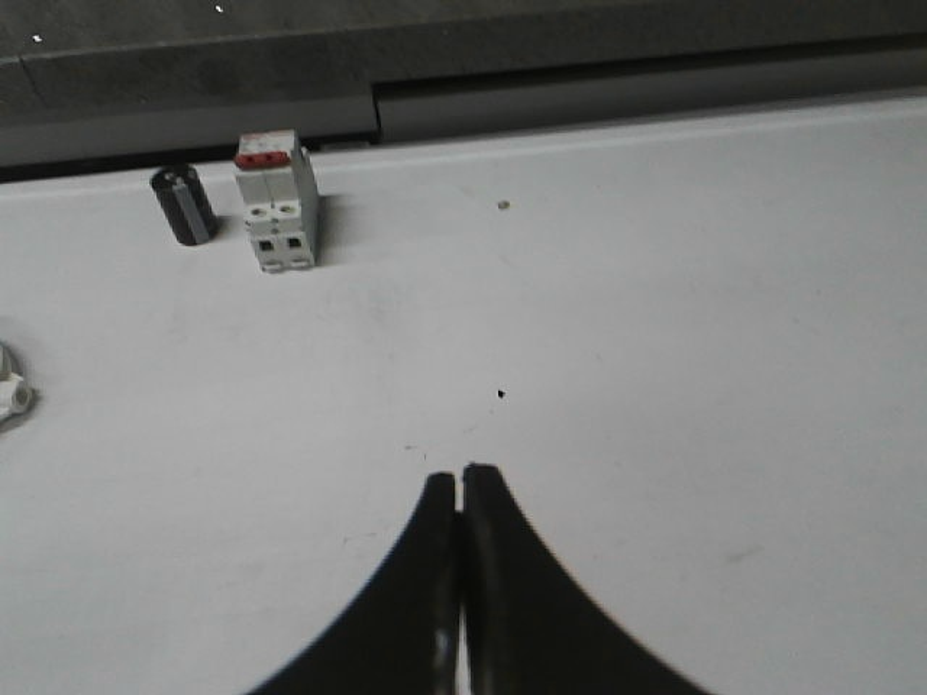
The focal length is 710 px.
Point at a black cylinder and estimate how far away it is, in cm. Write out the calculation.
Position in the image: (178, 188)
Opposite edges: (167, 167), (204, 242)
Size in pixels = √((204 − 167)² + (242 − 167)²) = 84 px
True size ≈ 5.3 cm
Distance from the camera = focal length × true size ÷ size in pixels = 710 × 5.3 ÷ 84 = 44.8 cm
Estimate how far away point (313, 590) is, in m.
0.32
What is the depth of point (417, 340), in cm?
41.8
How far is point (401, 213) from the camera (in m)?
0.50
